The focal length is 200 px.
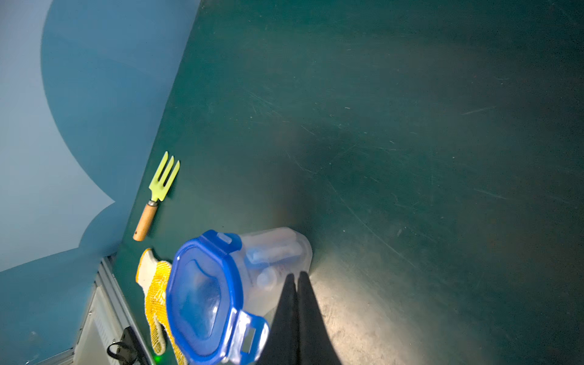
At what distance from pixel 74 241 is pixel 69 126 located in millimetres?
277

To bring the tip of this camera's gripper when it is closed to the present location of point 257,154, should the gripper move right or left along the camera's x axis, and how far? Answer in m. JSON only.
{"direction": "left", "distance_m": 0.060}

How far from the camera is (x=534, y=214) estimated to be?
17.7 cm

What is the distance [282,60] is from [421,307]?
36.1cm

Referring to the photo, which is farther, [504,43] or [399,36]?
[399,36]

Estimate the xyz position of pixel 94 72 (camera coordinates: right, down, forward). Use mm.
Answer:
(-408, -187, 419)

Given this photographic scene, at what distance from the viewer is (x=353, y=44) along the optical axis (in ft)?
0.919

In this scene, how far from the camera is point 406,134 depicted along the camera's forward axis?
0.234m

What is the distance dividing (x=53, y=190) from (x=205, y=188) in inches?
13.74

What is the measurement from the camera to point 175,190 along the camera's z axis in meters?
0.450

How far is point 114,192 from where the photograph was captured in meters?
0.526

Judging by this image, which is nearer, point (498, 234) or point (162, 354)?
point (498, 234)

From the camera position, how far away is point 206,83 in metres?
0.440

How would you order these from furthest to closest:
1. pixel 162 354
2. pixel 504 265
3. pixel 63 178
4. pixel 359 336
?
pixel 63 178 > pixel 162 354 > pixel 359 336 > pixel 504 265

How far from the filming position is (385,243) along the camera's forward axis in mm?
231

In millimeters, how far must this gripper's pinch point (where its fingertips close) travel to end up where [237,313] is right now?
80

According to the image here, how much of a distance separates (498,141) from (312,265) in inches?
9.19

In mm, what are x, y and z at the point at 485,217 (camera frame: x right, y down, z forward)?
(181, 42, 192)

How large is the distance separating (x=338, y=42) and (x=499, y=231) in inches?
10.83

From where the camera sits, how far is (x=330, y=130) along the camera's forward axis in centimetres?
28.2

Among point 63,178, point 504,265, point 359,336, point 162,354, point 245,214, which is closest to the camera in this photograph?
point 504,265

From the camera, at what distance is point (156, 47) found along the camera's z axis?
47.6 centimetres

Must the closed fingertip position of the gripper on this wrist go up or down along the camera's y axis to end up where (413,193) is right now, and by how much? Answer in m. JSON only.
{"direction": "up", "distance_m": 0.027}

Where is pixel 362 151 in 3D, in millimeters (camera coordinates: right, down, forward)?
(87, -23, 257)

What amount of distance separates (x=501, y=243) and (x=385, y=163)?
120 millimetres

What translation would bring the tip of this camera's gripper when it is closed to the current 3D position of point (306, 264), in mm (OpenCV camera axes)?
(17, 59, 163)

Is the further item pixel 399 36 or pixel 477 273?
pixel 399 36
